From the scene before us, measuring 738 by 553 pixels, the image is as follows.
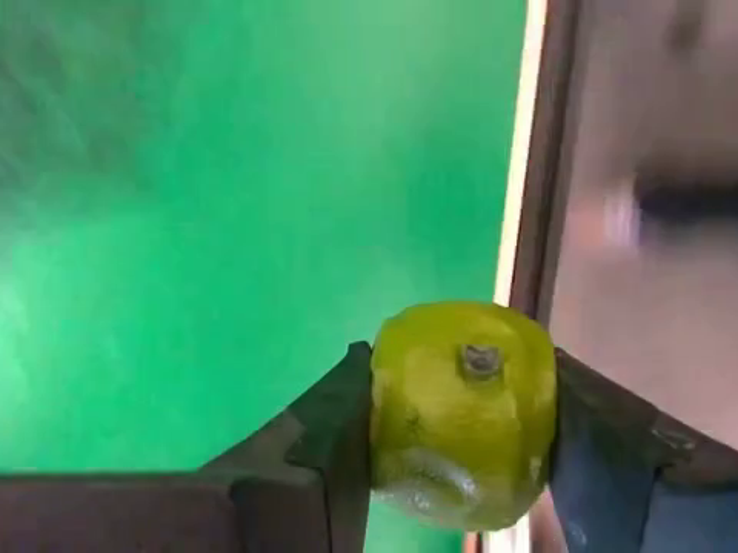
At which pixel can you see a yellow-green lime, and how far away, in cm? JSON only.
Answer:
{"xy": [452, 438], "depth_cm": 8.0}

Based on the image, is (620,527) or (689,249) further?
(689,249)

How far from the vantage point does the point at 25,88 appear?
0.716 ft

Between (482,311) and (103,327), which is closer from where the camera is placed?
(482,311)

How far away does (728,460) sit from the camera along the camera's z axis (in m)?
0.056

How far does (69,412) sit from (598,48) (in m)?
0.298

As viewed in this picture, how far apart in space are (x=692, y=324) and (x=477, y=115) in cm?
14.3

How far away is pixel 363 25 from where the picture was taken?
0.205 meters

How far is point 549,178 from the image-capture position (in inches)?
8.51

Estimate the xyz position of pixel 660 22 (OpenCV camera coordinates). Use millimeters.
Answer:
(119, -104, 193)

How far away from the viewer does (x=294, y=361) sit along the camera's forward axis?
24.4cm

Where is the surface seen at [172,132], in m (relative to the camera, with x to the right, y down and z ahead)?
(-0.083, -0.061, 0.219)

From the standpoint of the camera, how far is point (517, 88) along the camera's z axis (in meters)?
0.206

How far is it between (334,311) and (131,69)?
132mm

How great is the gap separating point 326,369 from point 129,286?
3.86 inches

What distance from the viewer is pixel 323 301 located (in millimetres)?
236

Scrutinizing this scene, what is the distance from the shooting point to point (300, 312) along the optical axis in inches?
9.35

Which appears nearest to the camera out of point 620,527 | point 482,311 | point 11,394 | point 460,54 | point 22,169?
point 620,527
